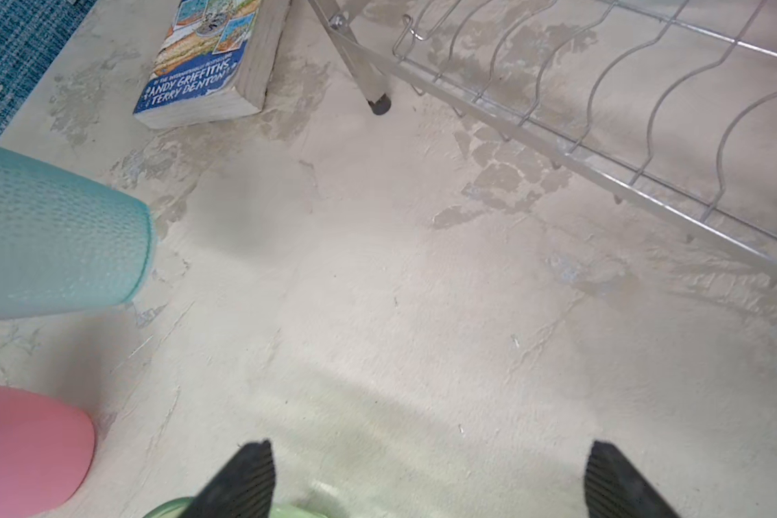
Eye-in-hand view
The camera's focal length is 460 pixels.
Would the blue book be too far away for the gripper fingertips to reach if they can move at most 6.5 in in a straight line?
yes

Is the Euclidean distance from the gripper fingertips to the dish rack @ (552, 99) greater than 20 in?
no

